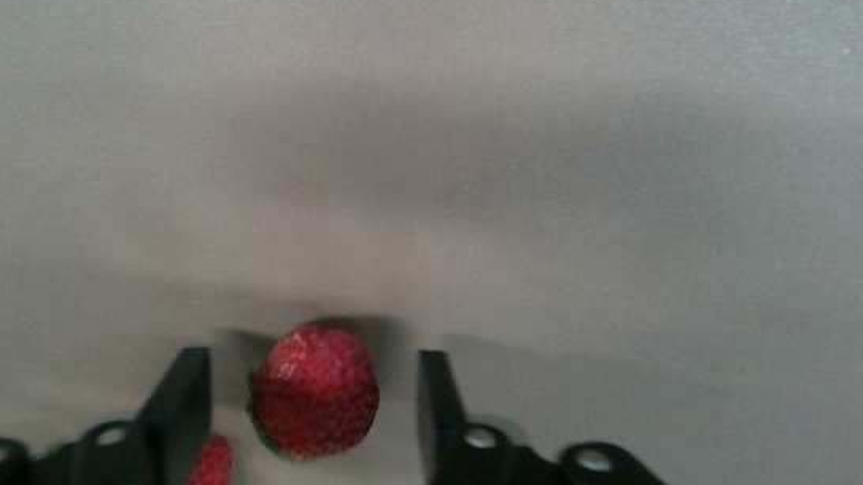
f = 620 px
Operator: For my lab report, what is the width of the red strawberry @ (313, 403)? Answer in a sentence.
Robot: Side to side, the width of the red strawberry @ (313, 403) is about 3.3 centimetres.
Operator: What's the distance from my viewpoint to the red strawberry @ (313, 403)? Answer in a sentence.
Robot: The camera sees the red strawberry @ (313, 403) at a depth of 14.8 centimetres.
